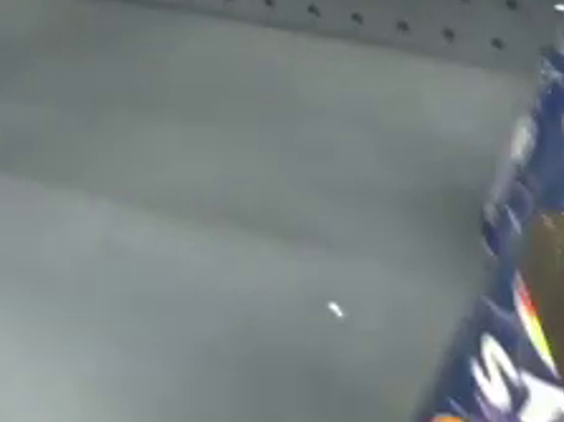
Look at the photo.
How far does the camera sit from pixel x=168, y=140? Around 41.3cm.
Need the farther of pixel x=330, y=322 and pixel x=46, y=3 from the camera. It's pixel x=46, y=3.
Distance of pixel x=216, y=390 from camera < 60cm? (Y/N) Y.
